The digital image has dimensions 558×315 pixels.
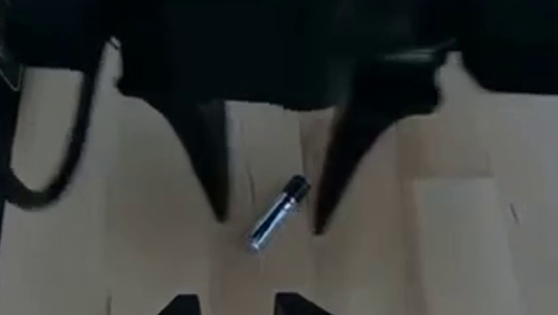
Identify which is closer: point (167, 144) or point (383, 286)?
point (383, 286)

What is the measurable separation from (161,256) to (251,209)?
0.160 ft

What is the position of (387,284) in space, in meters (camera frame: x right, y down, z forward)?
(0.048, 0.058, 0.266)

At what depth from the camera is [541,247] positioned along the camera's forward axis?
0.926 feet

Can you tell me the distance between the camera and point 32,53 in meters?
0.19

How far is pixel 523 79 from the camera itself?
7.16 inches

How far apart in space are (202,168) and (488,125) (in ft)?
0.52

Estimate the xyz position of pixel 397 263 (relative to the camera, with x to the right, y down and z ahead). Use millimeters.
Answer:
(53, 49, 271)

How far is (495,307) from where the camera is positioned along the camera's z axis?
26.7cm

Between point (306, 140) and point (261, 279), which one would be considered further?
point (306, 140)

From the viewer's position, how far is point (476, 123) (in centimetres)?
31.0

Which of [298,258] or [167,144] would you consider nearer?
[298,258]

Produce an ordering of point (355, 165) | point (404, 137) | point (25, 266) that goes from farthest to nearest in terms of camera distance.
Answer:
point (404, 137), point (25, 266), point (355, 165)

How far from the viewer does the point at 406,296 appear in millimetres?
264

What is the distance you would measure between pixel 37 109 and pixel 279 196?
13.6 centimetres

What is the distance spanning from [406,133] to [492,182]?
1.81 inches

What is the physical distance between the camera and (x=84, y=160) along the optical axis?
280mm

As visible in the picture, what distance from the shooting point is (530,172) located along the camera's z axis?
0.984 ft

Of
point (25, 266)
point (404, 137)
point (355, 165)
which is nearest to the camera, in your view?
point (355, 165)

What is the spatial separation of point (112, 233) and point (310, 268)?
0.10m

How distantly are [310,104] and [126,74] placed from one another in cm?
8.2

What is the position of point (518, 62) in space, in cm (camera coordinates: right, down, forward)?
(6.7, -2.6, 18.0)

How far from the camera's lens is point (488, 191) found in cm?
29.3
